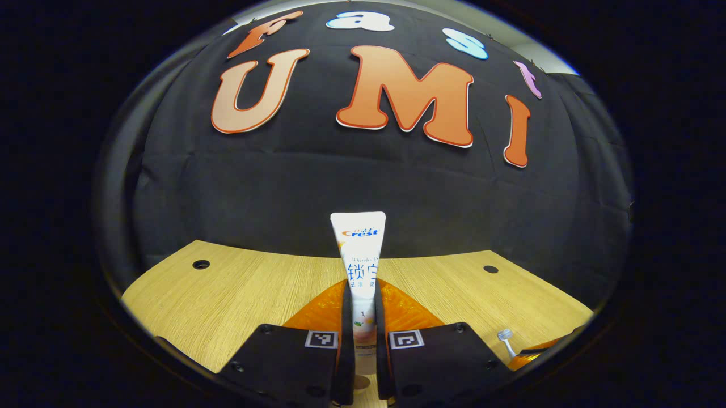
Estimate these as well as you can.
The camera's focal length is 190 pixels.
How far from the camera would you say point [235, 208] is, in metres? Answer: Estimated at 0.437 m.
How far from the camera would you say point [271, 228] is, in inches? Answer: It's about 18.4 in away.
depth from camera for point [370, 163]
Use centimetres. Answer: That's 43.4 cm.
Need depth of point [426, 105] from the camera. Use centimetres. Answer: Close to 38.4 cm.
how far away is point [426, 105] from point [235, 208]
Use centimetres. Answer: roughly 62.5 cm
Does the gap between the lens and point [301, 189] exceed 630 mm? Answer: no
